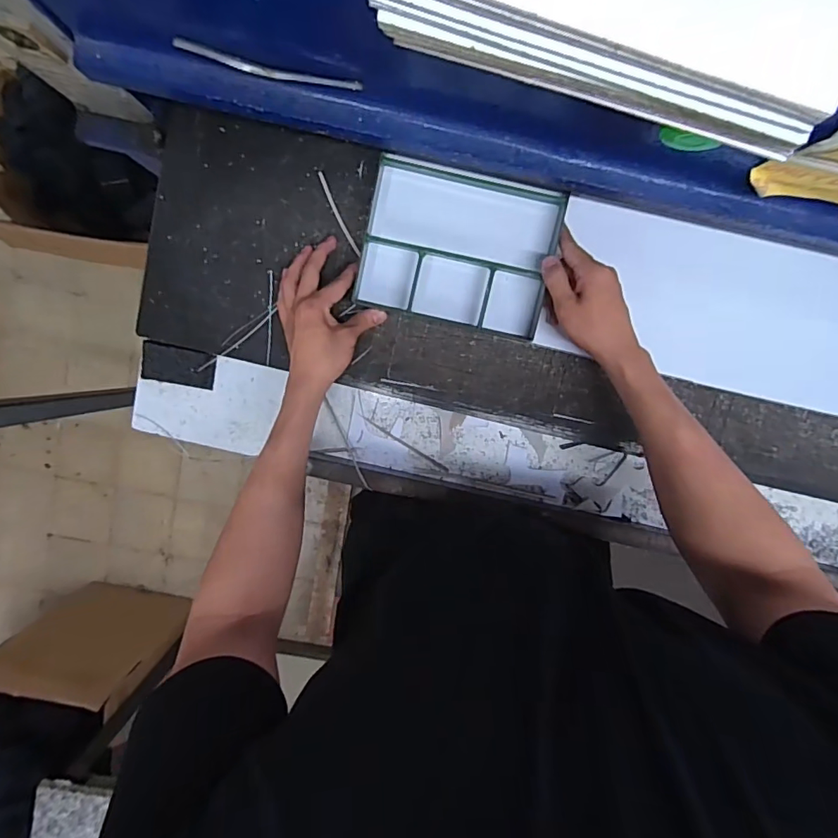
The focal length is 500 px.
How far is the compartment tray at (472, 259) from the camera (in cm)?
56.4
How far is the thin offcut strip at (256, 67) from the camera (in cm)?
39.9
